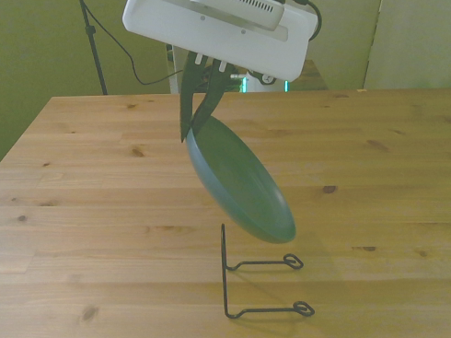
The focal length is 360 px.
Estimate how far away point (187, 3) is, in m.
0.367
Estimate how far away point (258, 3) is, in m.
0.376
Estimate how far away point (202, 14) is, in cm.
37.1
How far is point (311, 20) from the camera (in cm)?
40.3
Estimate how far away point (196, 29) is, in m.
0.373
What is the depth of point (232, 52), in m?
0.384
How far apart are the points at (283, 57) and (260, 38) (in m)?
0.034
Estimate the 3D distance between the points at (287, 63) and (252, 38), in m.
0.048
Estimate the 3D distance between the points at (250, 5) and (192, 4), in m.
0.061
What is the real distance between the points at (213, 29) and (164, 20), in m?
0.051
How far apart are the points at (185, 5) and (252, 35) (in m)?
0.077
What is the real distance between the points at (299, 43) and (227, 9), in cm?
8.7
